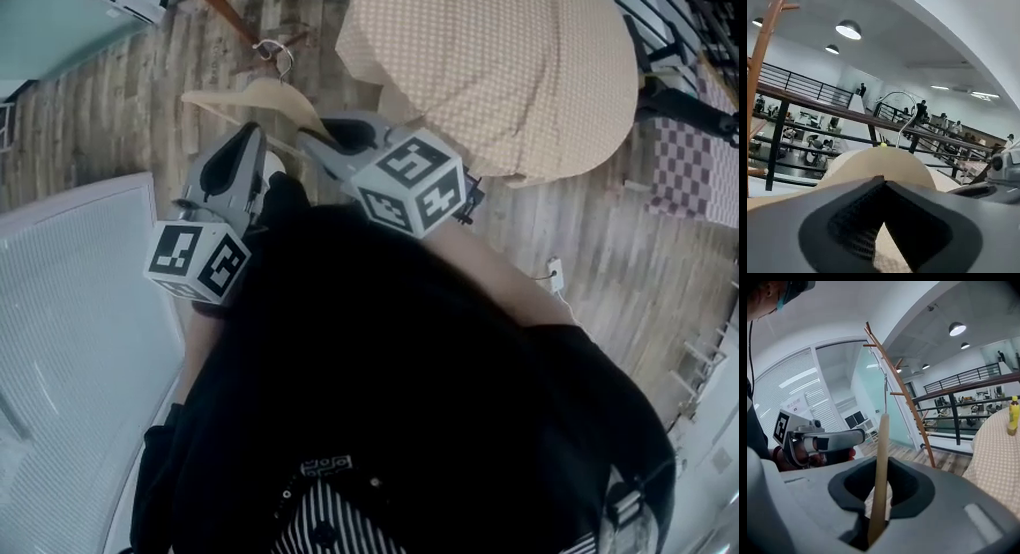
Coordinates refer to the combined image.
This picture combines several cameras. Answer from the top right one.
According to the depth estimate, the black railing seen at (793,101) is 1.0 m from the camera.
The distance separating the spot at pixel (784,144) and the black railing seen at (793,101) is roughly 0.4 m.
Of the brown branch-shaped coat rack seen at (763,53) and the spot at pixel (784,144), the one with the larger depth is the spot at pixel (784,144).
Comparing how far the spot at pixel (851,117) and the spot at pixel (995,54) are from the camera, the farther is the spot at pixel (995,54).
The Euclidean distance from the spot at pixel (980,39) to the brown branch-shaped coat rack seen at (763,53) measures 2.6 m.
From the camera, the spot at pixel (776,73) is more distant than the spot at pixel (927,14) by 4.3 m.
